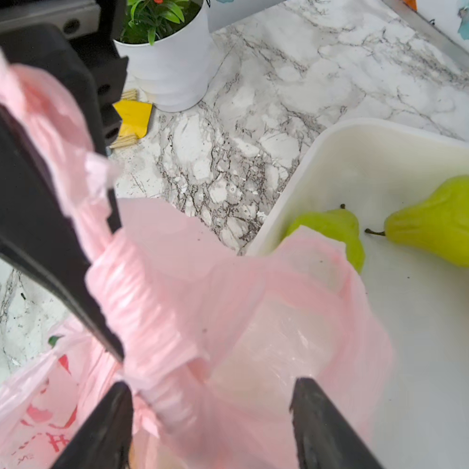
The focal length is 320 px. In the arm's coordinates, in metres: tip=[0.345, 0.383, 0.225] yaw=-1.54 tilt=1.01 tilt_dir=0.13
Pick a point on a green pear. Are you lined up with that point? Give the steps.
Green pear: pixel (453, 226)
Spot straight below the gripper: (246, 415)
Offset right in the image ~ 0.182 m
Offset up in the image ~ 0.125 m
Image right, in the arm's axes = (cos(yaw), sin(yaw)) = (cos(-1.54), sin(-1.54)) = (0.031, -1.000)
Image up, in the arm's axes = (-sin(yaw), cos(yaw)) = (1.000, 0.031)
Move = offset right * image right + offset up * image up = 0.182 * (0.031, -1.000) + 0.125 * (1.000, 0.031) = (0.131, -0.178) m
New position = tip + move = (0.345, 0.383) + (0.131, -0.178) = (0.476, 0.205) m
Length of the move = sqrt(0.131**2 + (-0.178)**2) = 0.221 m
Lined up (within 0.02 m)? 0.221 >= 0.02, so no
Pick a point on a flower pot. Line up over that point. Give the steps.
Flower pot: pixel (172, 66)
Spot straight below the gripper: (246, 415)
Offset right in the image ~ -0.063 m
Offset up in the image ~ 0.342 m
Image right, in the arm's axes = (cos(yaw), sin(yaw)) = (cos(-1.54), sin(-1.54)) = (0.031, -1.000)
Image up, in the arm's axes = (-sin(yaw), cos(yaw)) = (1.000, 0.031)
Move = offset right * image right + offset up * image up = -0.063 * (0.031, -1.000) + 0.342 * (1.000, 0.031) = (0.340, 0.074) m
New position = tip + move = (0.345, 0.383) + (0.340, 0.074) = (0.685, 0.457) m
Length of the move = sqrt(0.340**2 + 0.074**2) = 0.348 m
Lined up before moving (within 0.02 m)? 0.348 >= 0.02, so no
